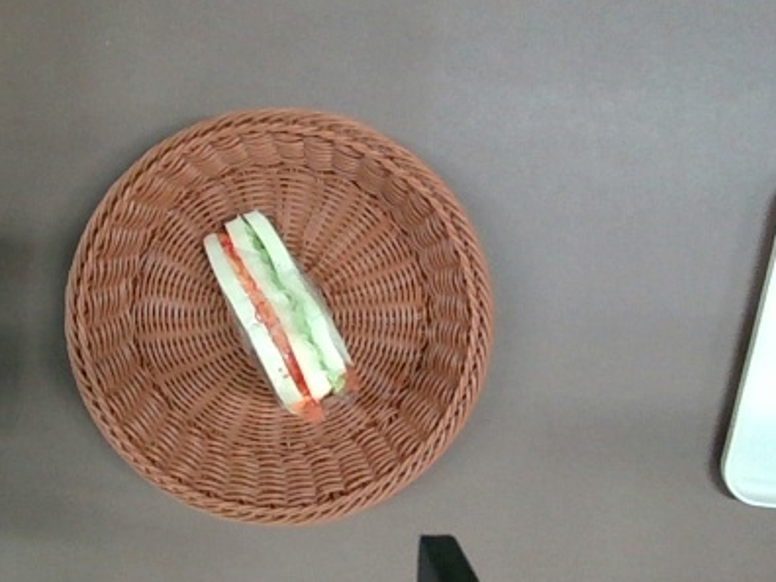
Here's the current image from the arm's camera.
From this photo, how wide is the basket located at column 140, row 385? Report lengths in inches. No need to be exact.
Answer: 12 in.
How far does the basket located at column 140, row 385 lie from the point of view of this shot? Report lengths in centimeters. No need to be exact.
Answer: 57 cm.
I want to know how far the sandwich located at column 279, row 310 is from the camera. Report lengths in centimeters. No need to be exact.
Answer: 48 cm.
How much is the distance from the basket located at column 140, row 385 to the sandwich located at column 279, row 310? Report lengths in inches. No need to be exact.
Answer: 6 in.
